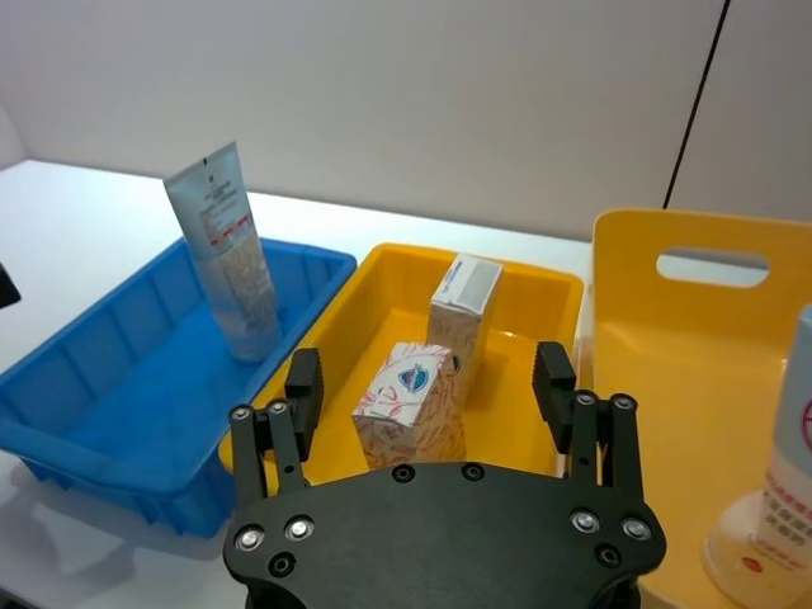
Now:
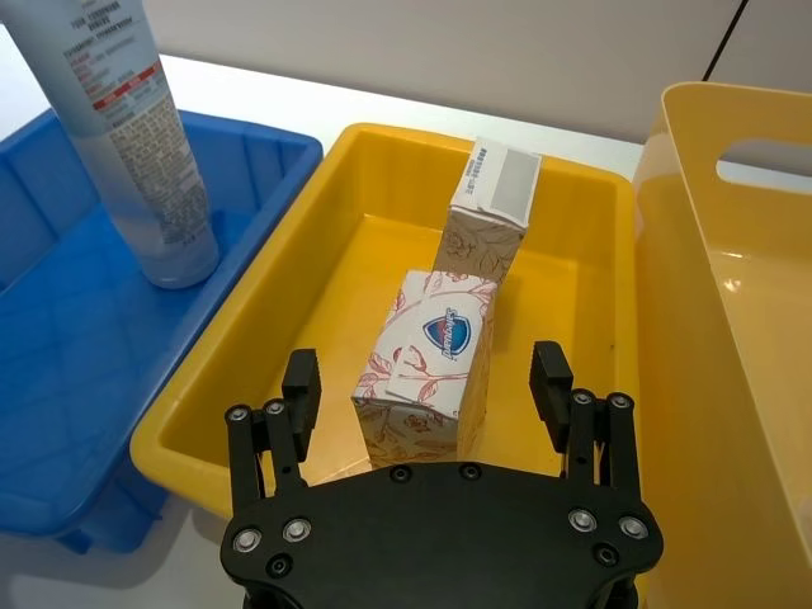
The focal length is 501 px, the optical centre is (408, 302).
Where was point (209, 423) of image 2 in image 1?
hidden
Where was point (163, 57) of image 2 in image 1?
[251, 194]
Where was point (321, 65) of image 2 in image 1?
[367, 195]
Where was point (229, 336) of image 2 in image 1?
[283, 387]
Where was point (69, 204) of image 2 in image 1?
[182, 303]
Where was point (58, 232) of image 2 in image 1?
[174, 322]
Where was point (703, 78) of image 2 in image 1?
[660, 197]
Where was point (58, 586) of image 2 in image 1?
[163, 558]
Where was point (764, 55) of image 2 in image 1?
[702, 180]
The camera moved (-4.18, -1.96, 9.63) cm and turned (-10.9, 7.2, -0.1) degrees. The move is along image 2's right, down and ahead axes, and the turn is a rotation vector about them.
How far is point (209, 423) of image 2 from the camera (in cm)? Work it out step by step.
In image 1: hidden, so can't triangulate
Depth: about 19.8 cm
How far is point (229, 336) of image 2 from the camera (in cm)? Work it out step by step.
In image 1: (283, 387)
Lens distortion: small
Without the rotation = (283, 387) rotated by (10.9, -7.2, 0.1) degrees = (216, 292)
Shift in y = 292 - 336 = -44 px
Pixels from centre = 292 - 302 = -10 px
Depth = (focal length * move down - pixels from centre * move ahead) / shift = (501 * (-1.96) - (-10) * 9.63) / (-44) = (-981.96 - (-96.3)) / (-44) = -885.66 / (-44) = 20.1 cm
